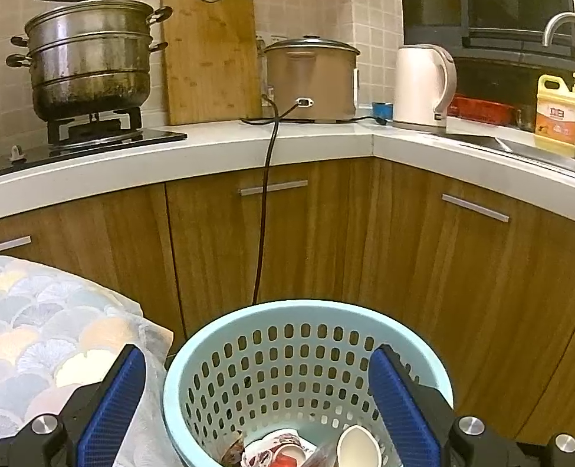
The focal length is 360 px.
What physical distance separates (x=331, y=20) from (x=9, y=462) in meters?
1.41

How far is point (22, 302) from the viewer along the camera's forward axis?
30.3 centimetres

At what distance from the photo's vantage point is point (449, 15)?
1.10m

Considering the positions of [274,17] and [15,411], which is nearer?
[15,411]

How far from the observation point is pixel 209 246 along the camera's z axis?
630 mm

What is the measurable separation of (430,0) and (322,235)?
1134mm

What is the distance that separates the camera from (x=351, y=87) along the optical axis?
949 mm

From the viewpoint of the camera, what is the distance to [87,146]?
63.9 cm

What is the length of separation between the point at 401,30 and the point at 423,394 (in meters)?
1.46

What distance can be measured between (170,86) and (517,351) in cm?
109.0

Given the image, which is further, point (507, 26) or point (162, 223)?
point (507, 26)

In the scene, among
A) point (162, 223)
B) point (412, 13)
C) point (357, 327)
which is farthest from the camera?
point (412, 13)

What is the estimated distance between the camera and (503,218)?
529 millimetres

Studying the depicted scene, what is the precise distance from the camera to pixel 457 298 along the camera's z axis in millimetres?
649

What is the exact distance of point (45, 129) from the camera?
84.3 cm

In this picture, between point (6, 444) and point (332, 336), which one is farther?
point (332, 336)

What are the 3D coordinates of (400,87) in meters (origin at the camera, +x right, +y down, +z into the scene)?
(0.316, -0.406, 0.917)

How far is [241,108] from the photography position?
1124mm

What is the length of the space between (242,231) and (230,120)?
0.58m

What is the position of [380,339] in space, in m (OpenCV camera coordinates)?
(0.108, 0.120, 0.397)

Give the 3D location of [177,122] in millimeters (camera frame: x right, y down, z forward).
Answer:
(-322, -334, 1015)

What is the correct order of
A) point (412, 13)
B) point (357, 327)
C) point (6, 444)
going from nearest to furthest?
1. point (6, 444)
2. point (357, 327)
3. point (412, 13)

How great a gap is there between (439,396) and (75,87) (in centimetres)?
76.3
